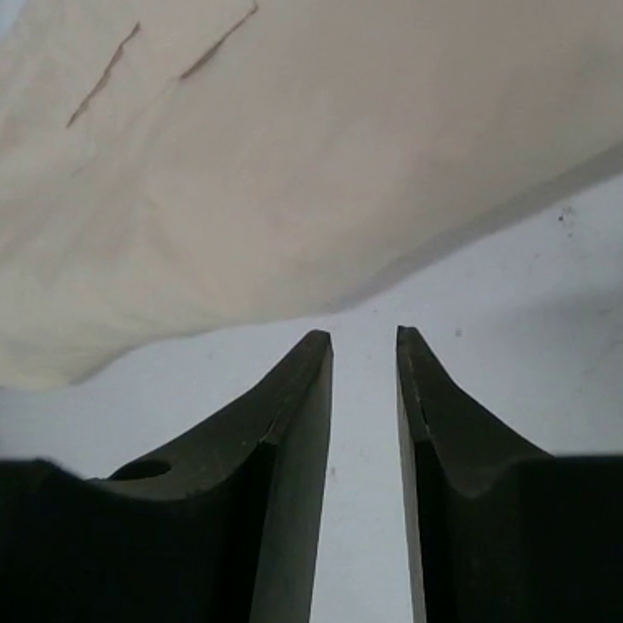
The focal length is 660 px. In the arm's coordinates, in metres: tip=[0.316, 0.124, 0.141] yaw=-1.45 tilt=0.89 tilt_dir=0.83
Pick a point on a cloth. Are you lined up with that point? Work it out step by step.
Cloth: pixel (278, 70)
Where the gripper would land if lowered vertically: (572, 248)
Error right in the picture ≈ -0.120 m
Error up in the picture ≈ 0.065 m
Picture right, in the arm's axes = (cos(yaw), sin(yaw)) = (cos(-1.45), sin(-1.45)) = (0.121, -0.993)
Picture up, in the arm's axes = (-sin(yaw), cos(yaw)) = (0.993, 0.121)
Move = error right × picture right + error up × picture up = -0.120 × (0.121, -0.993) + 0.065 × (0.993, 0.121) = (0.050, 0.127) m
Goal = tip + move = (0.316, 0.124) + (0.050, 0.127) = (0.366, 0.251) m
Distance to move = √(0.050² + 0.127²) = 0.136 m
Lined up (within 0.02 m)? 0.136 ≥ 0.02, so no
